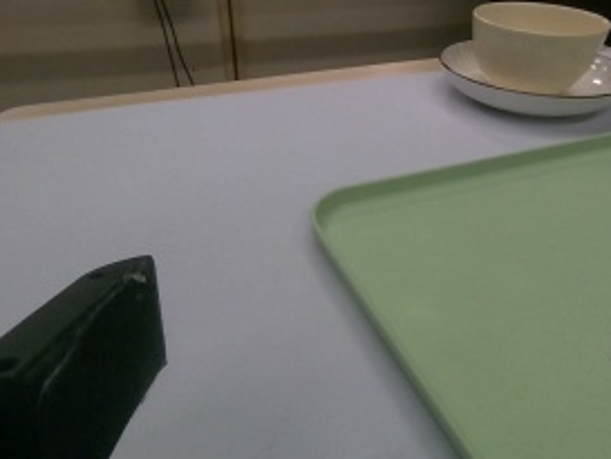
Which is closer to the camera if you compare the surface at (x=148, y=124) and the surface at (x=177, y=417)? surface at (x=177, y=417)
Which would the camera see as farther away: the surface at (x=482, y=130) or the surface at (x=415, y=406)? surface at (x=482, y=130)
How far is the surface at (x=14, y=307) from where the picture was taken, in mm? 246
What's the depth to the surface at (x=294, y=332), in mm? 228
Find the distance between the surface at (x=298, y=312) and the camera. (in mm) 238
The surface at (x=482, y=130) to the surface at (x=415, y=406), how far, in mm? 285
